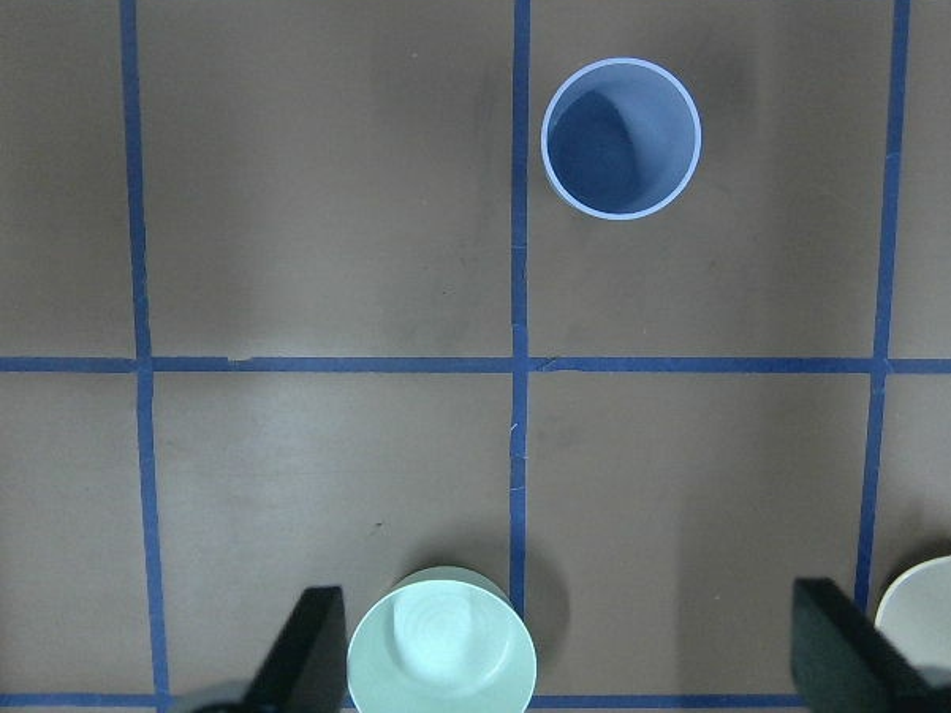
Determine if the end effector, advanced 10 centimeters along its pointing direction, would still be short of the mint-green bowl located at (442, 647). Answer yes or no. Yes
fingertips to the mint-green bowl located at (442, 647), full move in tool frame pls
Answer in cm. It's 6.1 centimeters left, 19.2 centimeters down and 32.7 centimeters forward.
